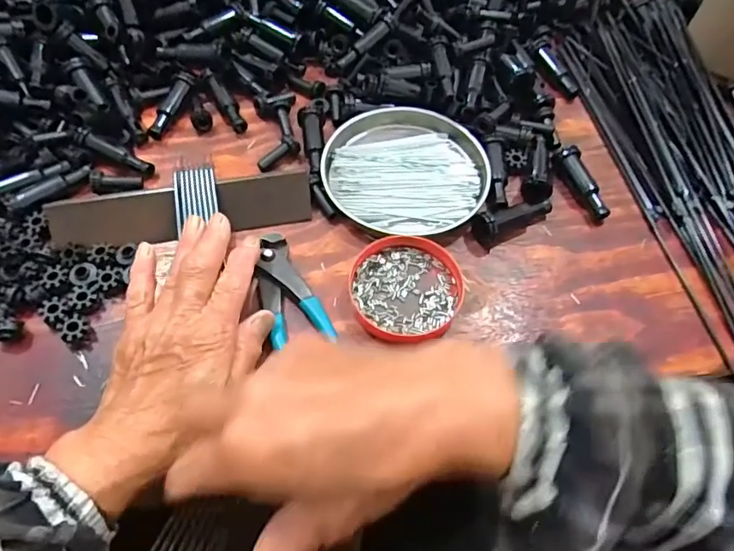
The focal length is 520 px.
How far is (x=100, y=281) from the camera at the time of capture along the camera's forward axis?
1.202ft

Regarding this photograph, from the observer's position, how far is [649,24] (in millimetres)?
522

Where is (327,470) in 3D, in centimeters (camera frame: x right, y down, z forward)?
(-1.5, 7.3, 19.5)

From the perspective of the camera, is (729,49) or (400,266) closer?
(400,266)

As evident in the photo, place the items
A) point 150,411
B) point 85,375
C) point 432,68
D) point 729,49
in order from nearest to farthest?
point 150,411 < point 85,375 < point 432,68 < point 729,49

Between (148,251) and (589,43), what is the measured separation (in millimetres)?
469

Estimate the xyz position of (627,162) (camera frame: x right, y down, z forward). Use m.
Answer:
(0.230, -0.099, 0.455)

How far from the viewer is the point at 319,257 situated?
39.1 centimetres

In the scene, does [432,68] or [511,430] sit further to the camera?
[432,68]

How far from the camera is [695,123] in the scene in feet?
1.503

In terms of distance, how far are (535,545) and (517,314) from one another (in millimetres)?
199

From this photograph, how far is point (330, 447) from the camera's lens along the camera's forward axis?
7.62 inches

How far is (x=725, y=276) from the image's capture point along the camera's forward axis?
0.395m

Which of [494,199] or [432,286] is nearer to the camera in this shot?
[432,286]

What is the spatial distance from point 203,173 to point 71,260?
0.370 feet

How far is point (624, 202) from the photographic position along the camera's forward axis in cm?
43.4

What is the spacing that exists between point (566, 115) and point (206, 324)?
0.386 m

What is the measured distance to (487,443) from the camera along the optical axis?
0.637 feet

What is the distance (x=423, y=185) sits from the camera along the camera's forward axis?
429 millimetres

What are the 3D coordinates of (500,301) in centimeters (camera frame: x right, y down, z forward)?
(9.9, 1.9, 38.1)

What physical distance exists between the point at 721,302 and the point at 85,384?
1.488 feet

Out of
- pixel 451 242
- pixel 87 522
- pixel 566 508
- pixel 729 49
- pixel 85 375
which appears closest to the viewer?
pixel 566 508

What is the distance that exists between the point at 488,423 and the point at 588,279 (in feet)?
0.788
